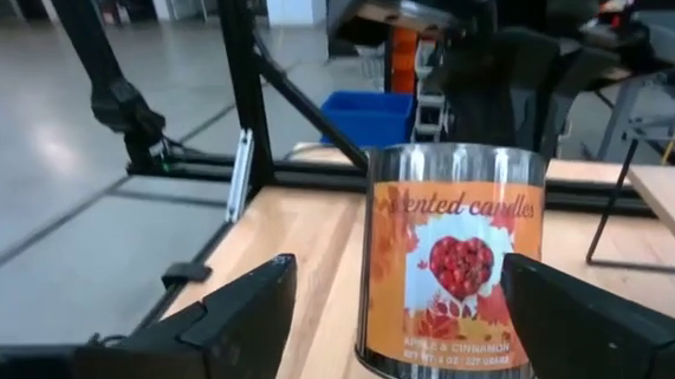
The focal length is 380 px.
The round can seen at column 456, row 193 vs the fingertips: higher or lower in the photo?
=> Higher.
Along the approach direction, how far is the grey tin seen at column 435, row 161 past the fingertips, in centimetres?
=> 3.6 centimetres.
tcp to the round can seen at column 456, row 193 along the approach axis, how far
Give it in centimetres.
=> 3.1 centimetres.
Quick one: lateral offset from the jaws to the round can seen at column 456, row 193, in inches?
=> 0.9 inches to the right.
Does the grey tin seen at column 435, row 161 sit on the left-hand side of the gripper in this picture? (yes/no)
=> No.
